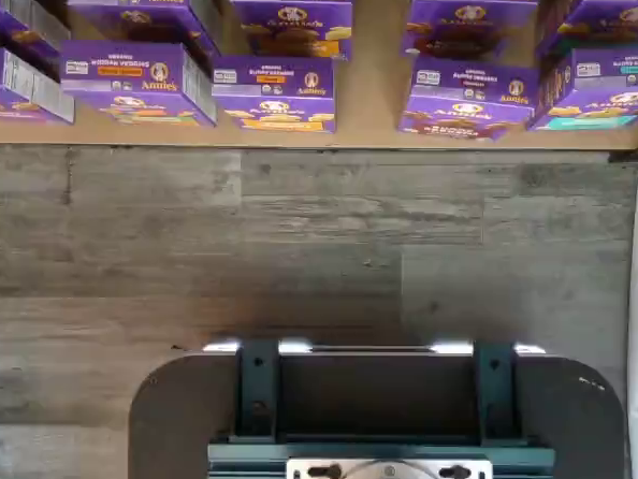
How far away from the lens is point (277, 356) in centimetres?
63.5

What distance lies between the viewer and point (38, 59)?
0.90 metres

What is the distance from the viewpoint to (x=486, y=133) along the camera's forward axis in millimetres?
853

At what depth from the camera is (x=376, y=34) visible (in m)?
0.91

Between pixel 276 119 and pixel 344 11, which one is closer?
pixel 344 11

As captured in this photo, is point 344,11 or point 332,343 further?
point 332,343

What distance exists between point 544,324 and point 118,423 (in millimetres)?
663

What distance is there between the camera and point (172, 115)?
0.84m

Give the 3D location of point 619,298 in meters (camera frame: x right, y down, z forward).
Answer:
(0.448, 0.087, 0.964)

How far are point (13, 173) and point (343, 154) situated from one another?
50.5cm

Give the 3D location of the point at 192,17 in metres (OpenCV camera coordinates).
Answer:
(-0.145, -0.255, 0.762)

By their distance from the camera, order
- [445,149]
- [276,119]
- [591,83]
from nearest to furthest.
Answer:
[591,83] < [276,119] < [445,149]

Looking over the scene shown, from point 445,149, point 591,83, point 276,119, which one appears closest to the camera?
point 591,83

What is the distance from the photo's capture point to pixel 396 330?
3.212ft

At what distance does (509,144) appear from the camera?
92.5 cm

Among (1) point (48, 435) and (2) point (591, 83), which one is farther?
(1) point (48, 435)

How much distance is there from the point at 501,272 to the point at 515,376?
1.205 feet

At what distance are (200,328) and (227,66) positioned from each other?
428 mm

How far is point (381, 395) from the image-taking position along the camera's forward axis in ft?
2.12

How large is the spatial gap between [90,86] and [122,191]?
0.29 metres

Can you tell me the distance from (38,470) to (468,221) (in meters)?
0.76

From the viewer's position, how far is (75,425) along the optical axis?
997 millimetres

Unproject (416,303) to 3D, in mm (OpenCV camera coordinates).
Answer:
(148, 97, 978)
